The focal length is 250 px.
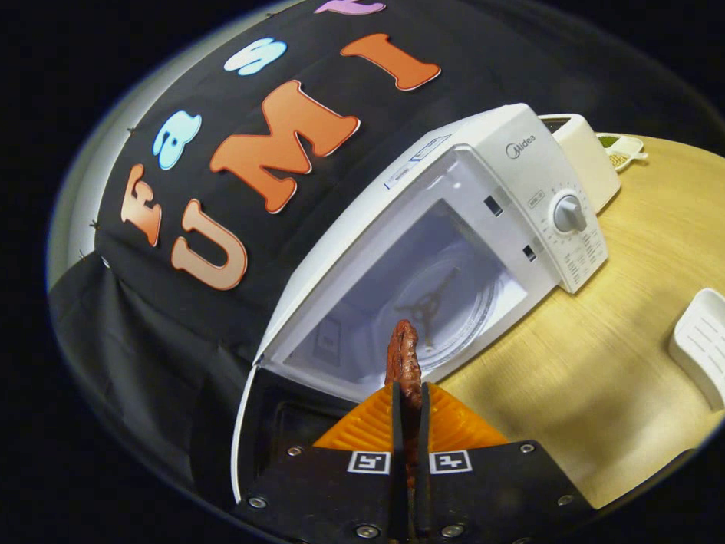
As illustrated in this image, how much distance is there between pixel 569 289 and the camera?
22.0cm

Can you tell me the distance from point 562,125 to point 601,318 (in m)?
0.304

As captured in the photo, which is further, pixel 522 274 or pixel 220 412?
pixel 220 412

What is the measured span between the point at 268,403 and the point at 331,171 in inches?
21.78

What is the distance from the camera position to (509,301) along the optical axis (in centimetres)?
27.6

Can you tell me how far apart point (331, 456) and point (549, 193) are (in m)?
0.249

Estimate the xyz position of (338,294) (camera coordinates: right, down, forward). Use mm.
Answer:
(-21, 22, 215)

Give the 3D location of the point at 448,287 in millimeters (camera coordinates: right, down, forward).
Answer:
(138, 28, 388)

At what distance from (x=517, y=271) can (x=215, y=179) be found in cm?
71.9

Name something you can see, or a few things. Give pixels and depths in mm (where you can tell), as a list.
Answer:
- white appliance [588, 150]: 179 mm
- white microwave [523, 162]: 149 mm
- white slotted tray [715, 346]
- glass turntable [462, 300]
- round dial [569, 214]: 164 mm
- wooden table [600, 365]: 150 mm

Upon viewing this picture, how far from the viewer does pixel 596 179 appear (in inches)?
7.85

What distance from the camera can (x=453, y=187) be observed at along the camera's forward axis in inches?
7.45

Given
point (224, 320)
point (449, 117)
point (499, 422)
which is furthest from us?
point (224, 320)

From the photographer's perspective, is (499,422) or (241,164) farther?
(241,164)

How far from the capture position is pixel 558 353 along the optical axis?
0.205m

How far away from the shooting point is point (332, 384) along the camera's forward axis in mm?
288

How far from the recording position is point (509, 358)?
26.0cm

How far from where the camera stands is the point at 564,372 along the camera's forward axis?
0.184 meters
